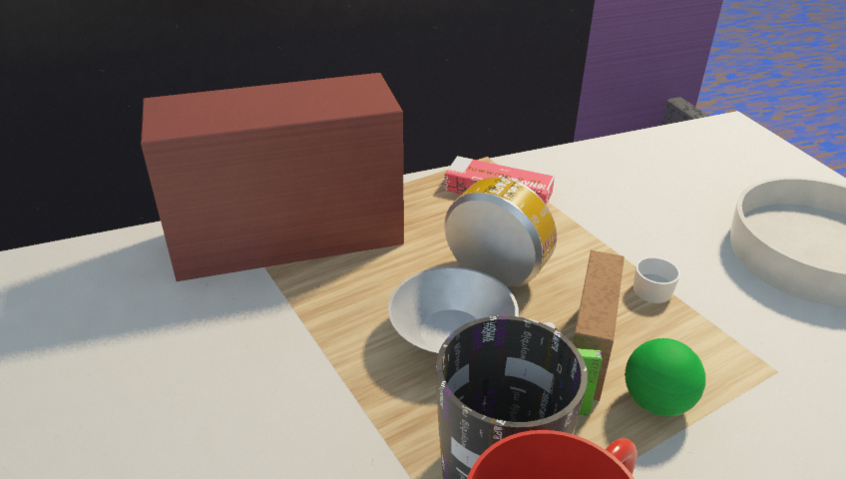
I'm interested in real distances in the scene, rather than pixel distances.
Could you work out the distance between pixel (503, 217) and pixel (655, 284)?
around 13.1 centimetres
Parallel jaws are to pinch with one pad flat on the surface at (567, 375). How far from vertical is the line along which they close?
around 88°
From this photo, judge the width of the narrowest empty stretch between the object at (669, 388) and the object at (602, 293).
around 1.2 centimetres
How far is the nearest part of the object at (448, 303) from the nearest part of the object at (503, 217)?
around 1.5 centimetres
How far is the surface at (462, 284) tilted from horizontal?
around 47°
